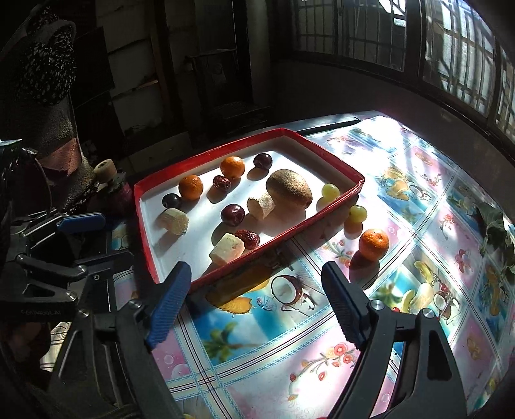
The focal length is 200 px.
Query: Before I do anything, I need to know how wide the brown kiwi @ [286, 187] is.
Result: 5.7 centimeters
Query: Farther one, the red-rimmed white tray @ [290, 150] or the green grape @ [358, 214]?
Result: The red-rimmed white tray
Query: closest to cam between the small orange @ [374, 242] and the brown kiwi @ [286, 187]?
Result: The small orange
